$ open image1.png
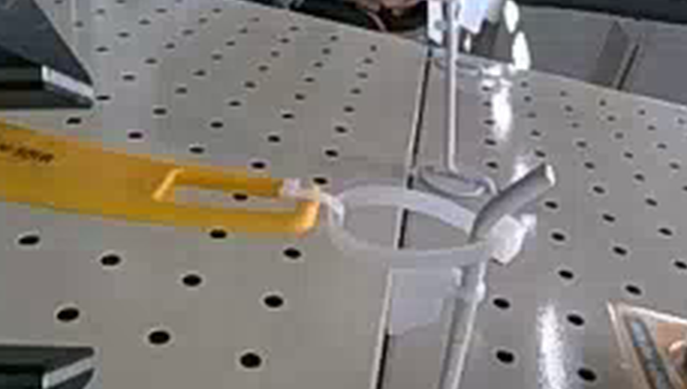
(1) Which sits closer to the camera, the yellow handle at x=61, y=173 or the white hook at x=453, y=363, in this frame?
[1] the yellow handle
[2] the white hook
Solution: 1
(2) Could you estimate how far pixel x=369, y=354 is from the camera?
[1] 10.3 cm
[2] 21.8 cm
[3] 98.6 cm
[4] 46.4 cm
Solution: 2
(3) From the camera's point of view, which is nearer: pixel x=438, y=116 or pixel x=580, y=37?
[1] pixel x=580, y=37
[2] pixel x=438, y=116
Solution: 2
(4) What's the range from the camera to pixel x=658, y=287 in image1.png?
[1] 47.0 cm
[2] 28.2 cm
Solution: 2
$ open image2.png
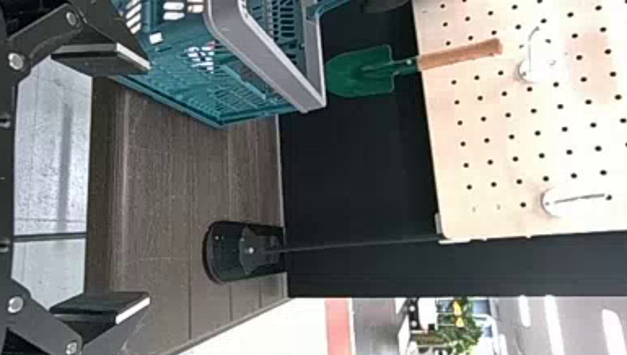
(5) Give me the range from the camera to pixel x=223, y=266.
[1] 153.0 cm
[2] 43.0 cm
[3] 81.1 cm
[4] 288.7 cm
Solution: 2
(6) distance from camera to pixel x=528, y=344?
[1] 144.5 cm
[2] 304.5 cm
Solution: 2
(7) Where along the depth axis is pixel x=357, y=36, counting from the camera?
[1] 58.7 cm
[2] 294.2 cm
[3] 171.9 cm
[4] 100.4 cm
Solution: 1
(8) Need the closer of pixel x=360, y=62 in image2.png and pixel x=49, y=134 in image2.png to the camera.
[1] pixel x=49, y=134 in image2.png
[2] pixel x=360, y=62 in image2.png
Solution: 2
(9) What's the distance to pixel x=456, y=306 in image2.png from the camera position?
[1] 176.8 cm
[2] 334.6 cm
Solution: 2
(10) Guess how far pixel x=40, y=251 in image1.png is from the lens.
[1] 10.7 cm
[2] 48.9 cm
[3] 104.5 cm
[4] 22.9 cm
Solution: 4
